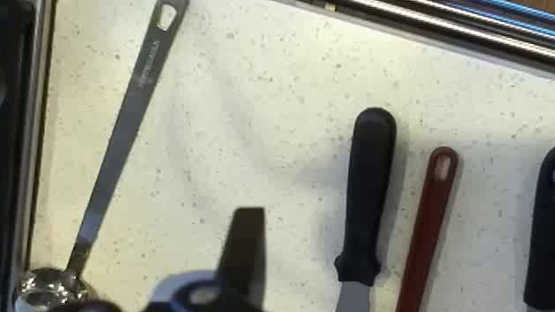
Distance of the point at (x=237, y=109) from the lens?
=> Estimated at 47.0 cm.
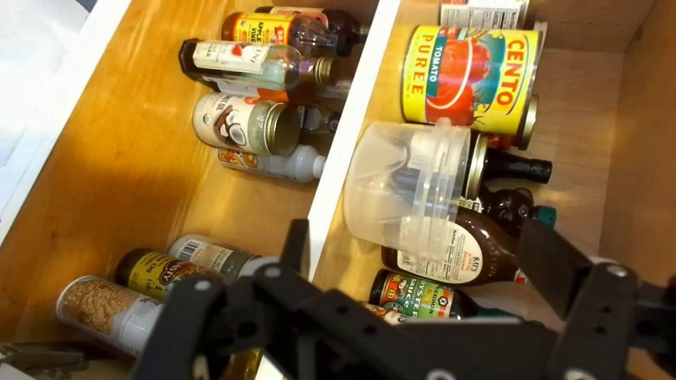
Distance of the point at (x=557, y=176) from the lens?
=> Estimated at 51.0 cm.
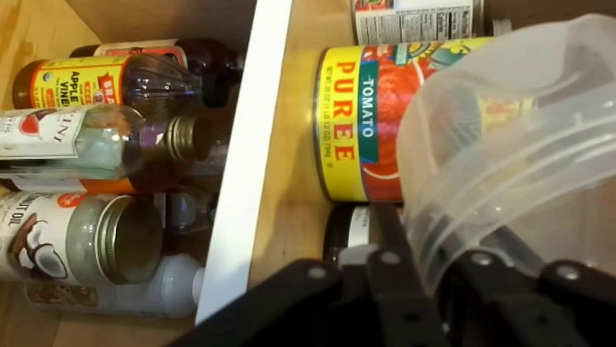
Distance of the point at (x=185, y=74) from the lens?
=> Estimated at 45.1 cm.
